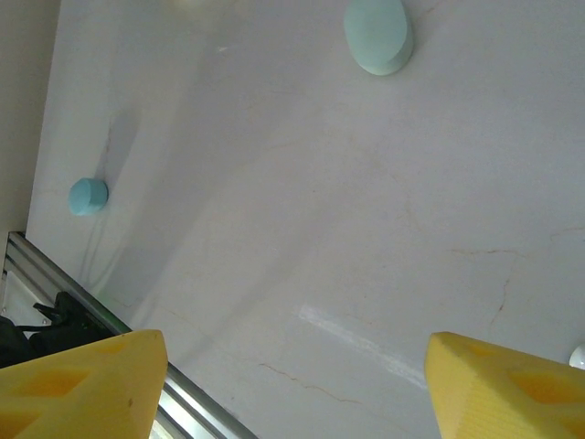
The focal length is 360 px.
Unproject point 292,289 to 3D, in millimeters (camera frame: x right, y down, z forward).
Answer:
(2, 58, 300)

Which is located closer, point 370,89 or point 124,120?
point 370,89

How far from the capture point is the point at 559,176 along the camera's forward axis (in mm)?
201

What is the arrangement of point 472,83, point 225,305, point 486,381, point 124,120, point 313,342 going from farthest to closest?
point 124,120, point 225,305, point 313,342, point 472,83, point 486,381

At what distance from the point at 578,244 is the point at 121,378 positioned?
0.231m

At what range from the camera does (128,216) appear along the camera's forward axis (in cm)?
43.2

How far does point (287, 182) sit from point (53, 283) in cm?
43.9

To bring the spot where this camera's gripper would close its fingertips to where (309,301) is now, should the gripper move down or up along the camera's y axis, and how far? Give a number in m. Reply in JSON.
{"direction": "down", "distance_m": 0.033}

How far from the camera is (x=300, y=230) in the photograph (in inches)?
11.70

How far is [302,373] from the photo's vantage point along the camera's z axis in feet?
0.967

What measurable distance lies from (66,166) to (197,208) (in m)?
0.288

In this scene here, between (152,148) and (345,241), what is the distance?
259mm

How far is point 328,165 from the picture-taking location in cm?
28.3

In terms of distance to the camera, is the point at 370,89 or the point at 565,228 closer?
the point at 565,228

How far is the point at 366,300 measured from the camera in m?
0.264

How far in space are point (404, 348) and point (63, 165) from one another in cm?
52.6

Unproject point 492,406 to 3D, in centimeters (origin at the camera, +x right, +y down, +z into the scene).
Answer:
(3.6, 3.4, 6.4)

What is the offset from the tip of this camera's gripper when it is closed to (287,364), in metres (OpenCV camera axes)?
(-0.004, 0.089, 0.209)

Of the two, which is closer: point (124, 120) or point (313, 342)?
point (313, 342)

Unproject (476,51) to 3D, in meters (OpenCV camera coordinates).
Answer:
(0.118, -0.106, 0.225)

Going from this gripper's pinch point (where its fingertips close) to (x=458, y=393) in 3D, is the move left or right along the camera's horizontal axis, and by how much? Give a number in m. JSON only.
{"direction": "right", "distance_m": 0.035}

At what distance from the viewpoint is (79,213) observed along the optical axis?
0.451 meters

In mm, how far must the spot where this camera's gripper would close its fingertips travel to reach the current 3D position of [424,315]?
175

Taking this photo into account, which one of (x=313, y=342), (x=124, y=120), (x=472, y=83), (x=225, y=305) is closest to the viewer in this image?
(x=472, y=83)

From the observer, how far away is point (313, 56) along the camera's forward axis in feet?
0.954

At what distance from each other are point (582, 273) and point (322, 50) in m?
0.232

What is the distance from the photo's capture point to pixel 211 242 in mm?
353
